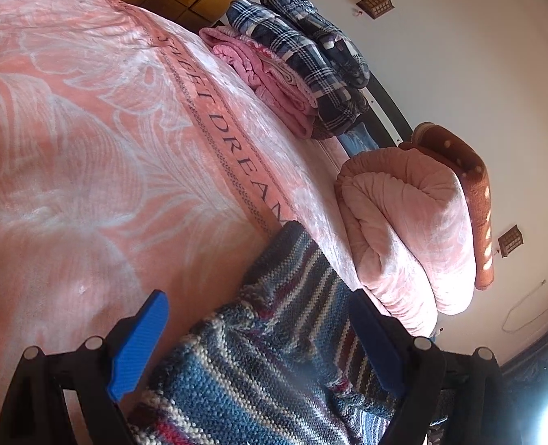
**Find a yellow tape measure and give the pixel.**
not in this picture

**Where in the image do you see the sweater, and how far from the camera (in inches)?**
249,387, 5 in

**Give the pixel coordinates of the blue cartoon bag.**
not found

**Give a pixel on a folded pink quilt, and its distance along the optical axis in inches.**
407,237, 21 in

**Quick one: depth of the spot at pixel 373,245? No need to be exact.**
21 in

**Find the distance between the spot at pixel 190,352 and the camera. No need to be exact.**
4 in

